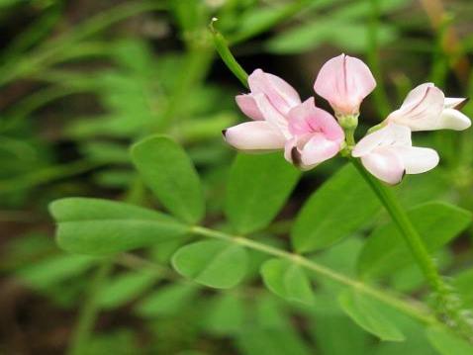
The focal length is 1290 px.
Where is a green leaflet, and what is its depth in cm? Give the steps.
Location: (110, 225)
Endpoints: (56, 222), (187, 230)
Size in the image = sqrt((187 - 56)^2 + (230 - 222)^2) = 131 px
Real size: about 1.6 cm
Depth = focal length * real size / size in the image = 1290 * 1.6 / 131 = 15.8 cm
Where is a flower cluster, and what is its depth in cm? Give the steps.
Location: (328, 133)
Endpoints: (225, 130), (466, 128)
Size in the image = sqrt((466 - 225)^2 + (130 - 128)^2) = 241 px
Real size: about 2.6 cm
Depth = focal length * real size / size in the image = 1290 * 2.6 / 241 = 13.9 cm
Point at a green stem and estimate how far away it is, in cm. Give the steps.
Location: (324, 272)
Endpoints: (193, 226), (436, 321)
Size in the image = sqrt((436 - 193)^2 + (321 - 226)^2) = 261 px
Real size: about 3.5 cm
Depth = focal length * real size / size in the image = 1290 * 3.5 / 261 = 17.3 cm
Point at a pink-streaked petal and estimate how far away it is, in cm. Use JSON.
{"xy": [254, 136], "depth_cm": 13.9}
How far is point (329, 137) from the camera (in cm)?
13.6
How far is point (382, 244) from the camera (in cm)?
17.2
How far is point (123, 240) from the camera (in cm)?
15.7
